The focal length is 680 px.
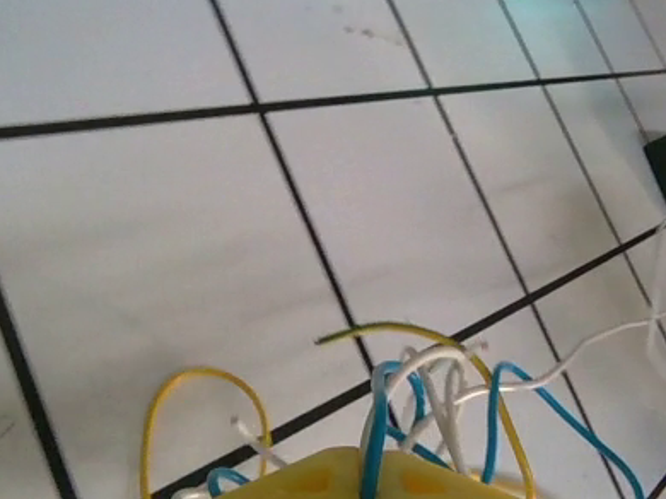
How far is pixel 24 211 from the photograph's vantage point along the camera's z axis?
0.17 meters

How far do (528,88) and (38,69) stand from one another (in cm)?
25.3

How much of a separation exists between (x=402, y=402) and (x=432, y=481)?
0.14 metres

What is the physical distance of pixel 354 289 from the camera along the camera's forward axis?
0.747 ft

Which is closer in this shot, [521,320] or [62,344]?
[62,344]

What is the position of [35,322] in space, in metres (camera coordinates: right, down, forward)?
(-0.071, 0.017, 0.162)

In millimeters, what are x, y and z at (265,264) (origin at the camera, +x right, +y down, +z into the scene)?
(-21, 4, 209)

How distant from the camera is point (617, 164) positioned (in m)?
0.39

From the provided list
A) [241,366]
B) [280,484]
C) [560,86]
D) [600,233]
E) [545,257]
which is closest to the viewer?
[280,484]

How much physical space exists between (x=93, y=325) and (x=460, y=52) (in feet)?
0.75

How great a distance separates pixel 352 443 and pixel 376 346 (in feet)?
0.11

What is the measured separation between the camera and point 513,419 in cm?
25.3

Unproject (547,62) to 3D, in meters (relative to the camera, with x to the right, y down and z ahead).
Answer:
(0.122, -0.107, 0.380)

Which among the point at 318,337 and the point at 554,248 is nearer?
the point at 318,337

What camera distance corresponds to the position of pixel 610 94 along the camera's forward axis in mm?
419

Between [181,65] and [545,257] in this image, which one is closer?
[181,65]

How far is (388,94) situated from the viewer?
10.93 inches

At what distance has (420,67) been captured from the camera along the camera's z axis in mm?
300

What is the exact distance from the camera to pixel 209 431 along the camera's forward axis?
0.587ft

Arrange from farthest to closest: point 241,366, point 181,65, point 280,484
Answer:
point 181,65, point 241,366, point 280,484

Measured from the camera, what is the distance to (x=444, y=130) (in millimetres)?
294

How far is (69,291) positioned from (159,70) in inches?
3.11

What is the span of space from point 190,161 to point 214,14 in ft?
0.20
